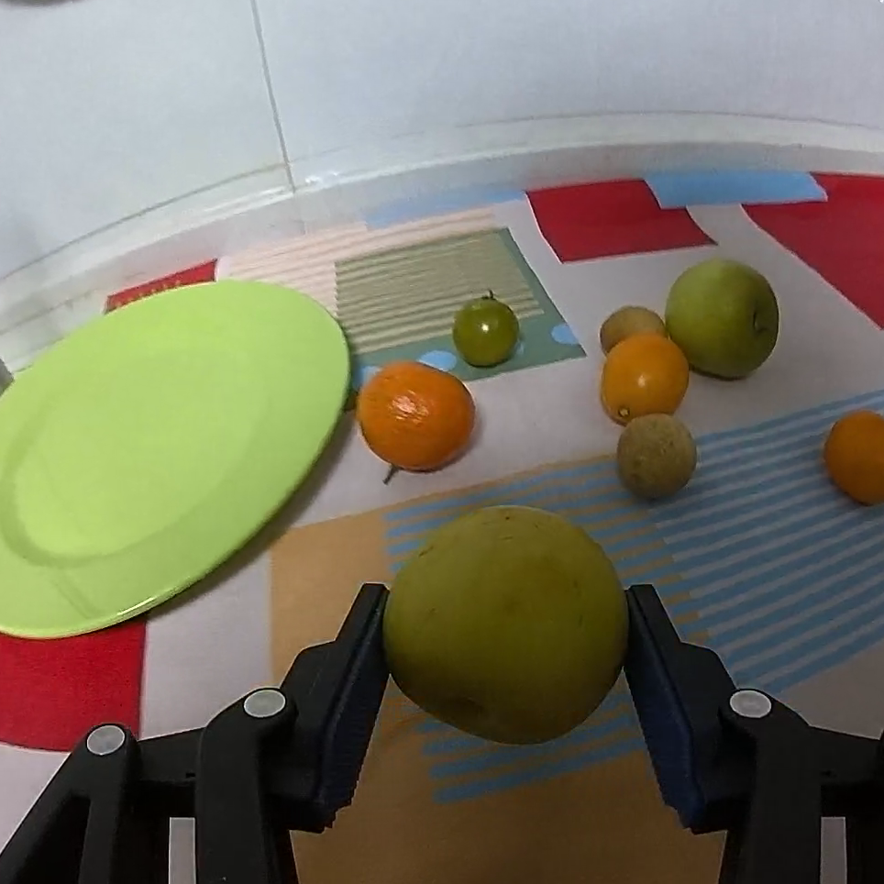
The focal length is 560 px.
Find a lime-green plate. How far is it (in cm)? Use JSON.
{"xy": [143, 448], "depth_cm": 21.0}
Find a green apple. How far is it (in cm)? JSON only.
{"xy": [504, 618], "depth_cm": 8.9}
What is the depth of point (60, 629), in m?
0.134
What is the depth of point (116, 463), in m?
0.204
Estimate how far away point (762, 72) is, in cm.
32.8
